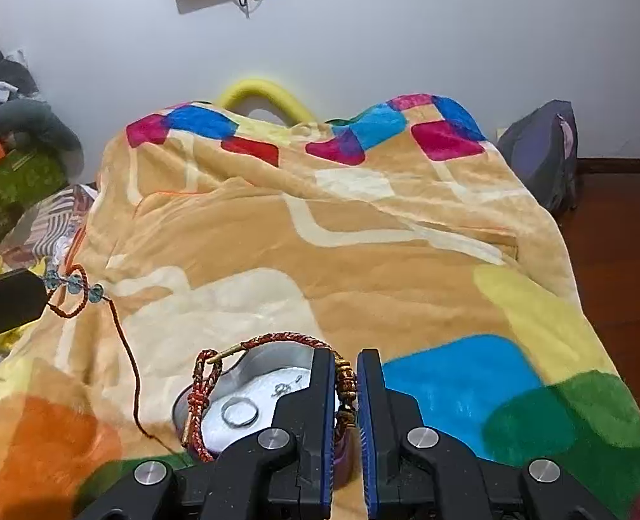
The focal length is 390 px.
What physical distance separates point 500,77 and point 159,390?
1.534 metres

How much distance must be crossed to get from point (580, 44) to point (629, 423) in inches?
62.79

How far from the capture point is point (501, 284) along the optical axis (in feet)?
0.950

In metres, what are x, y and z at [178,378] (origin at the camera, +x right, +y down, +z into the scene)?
(-0.108, 0.089, 0.275)

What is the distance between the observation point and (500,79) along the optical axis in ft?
4.236

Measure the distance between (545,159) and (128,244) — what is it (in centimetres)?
126.8

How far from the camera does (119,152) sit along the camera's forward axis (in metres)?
0.679

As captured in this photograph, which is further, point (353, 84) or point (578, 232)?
point (353, 84)

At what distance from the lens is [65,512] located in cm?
16.7

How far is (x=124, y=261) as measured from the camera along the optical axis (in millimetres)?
409

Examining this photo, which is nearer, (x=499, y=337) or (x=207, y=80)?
(x=499, y=337)

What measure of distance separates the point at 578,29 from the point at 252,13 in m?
1.264

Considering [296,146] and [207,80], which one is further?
[207,80]

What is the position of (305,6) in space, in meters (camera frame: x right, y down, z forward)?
(-0.061, -0.908, 1.197)

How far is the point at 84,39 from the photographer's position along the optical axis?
1.256 m

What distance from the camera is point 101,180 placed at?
0.710 meters

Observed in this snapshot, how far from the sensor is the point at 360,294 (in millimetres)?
308

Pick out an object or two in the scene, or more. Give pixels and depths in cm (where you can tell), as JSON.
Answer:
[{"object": "small earring", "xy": [286, 386]}, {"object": "red-and-gold braided bracelet", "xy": [208, 385]}, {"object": "heart-shaped tin", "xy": [249, 404], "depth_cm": 22.0}, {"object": "cord", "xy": [127, 346]}, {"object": "colourful patchwork blanket", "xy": [351, 251], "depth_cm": 34.7}]
